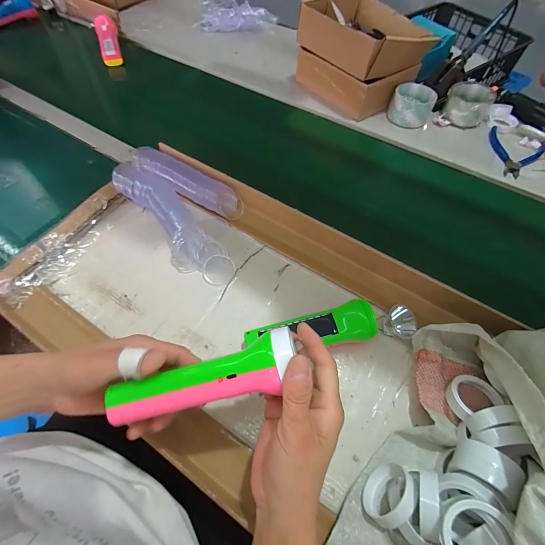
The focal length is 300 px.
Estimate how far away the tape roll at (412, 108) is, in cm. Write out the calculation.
Edges: (420, 83), (402, 128)
True span ≈ 10.1 cm
Apparent span = √((420 − 402)² + (128 − 83)²) = 48 px
Distance = focal length × true span / apparent span = 300 × 10.1 / 48 = 63.1 cm
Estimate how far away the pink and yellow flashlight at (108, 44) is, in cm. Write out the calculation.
Edges: (102, 14), (115, 67)
True span ≈ 13.7 cm
Apparent span = √((115 − 102)² + (67 − 14)²) = 55 px
Distance = focal length × true span / apparent span = 300 × 13.7 / 55 = 74.7 cm
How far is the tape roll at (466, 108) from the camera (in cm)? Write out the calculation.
Edges: (445, 103), (493, 103)
True span ≈ 10.1 cm
Apparent span = 493 − 445 = 48 px
Distance = focal length × true span / apparent span = 300 × 10.1 / 48 = 63.1 cm
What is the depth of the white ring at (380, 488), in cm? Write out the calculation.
Edges: (387, 463), (387, 529)
True span ≈ 6.3 cm
Apparent span = 529 − 463 = 66 px
Distance = focal length × true span / apparent span = 300 × 6.3 / 66 = 28.6 cm
